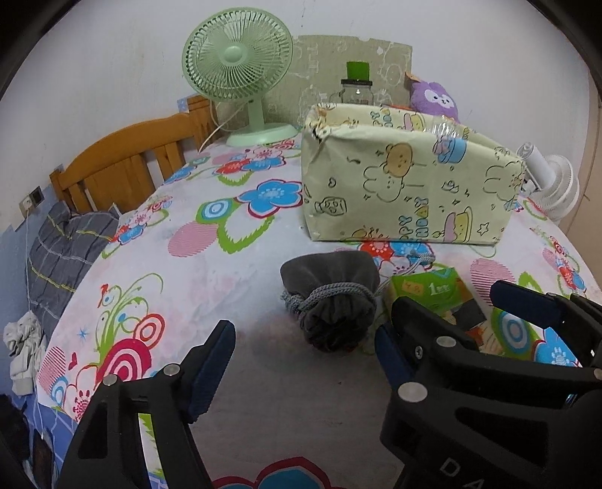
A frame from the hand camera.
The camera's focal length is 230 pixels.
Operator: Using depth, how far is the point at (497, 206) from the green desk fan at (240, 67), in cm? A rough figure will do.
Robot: That's roughly 44 centimeters.
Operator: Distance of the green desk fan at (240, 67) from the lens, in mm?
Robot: It's 298 millimeters away.
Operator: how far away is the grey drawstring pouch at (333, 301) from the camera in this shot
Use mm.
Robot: The depth is 109 millimeters.
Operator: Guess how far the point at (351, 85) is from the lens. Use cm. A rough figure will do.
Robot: 39 centimeters or so.
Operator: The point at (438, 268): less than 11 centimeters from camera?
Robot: no
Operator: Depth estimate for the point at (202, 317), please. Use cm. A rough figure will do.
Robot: Somewhere near 15 centimeters.
